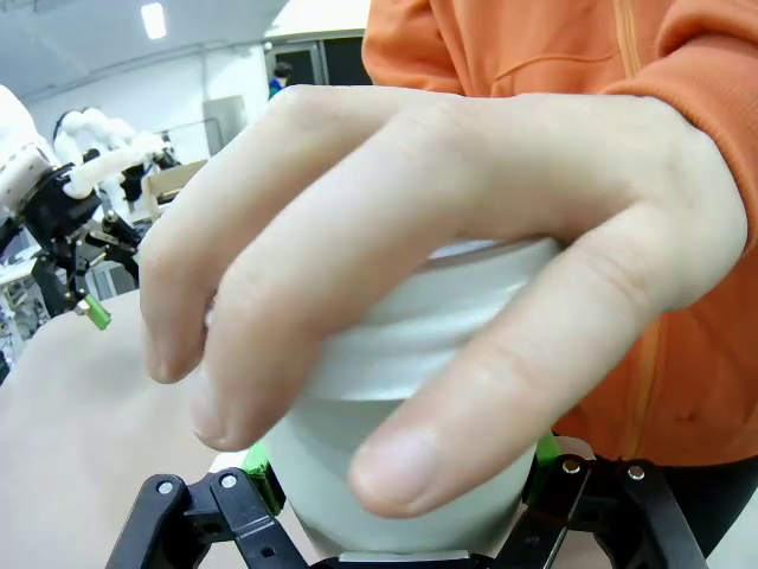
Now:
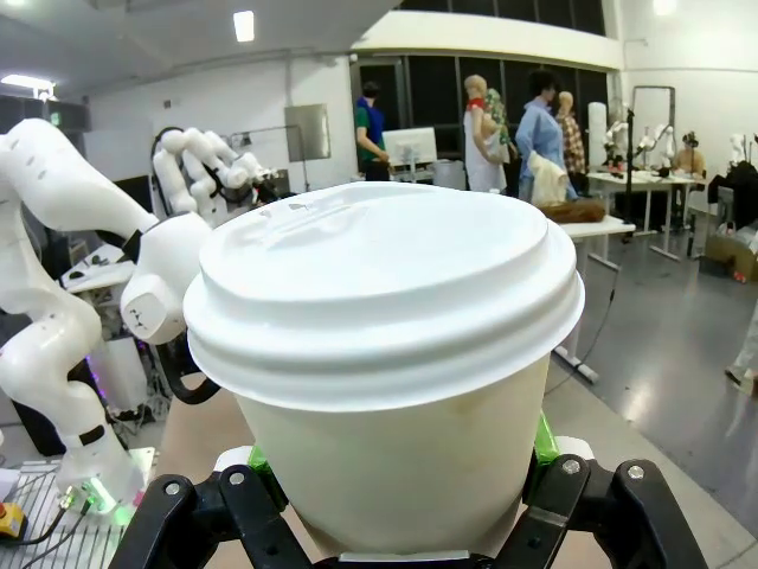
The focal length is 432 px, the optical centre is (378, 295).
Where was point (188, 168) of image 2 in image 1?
[86, 148]
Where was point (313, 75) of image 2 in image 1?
[228, 67]
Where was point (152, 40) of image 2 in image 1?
[65, 44]
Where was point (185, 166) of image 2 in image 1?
[83, 146]
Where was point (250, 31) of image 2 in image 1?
[161, 26]
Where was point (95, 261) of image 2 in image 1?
[11, 261]
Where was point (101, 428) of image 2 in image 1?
out of view
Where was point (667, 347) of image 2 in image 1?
hidden
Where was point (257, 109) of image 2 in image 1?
[175, 106]
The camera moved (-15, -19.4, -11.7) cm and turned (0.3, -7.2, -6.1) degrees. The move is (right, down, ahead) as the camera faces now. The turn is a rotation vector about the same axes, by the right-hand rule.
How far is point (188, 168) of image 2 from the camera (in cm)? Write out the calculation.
Match in image 1: (86, 148)
Lens distortion: too large to triangulate
Depth by eye ≈ 200.3 cm
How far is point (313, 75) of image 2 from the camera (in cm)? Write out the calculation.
Match in image 1: (228, 67)
Lens distortion: too large to triangulate
Depth by eye ≈ 522.5 cm
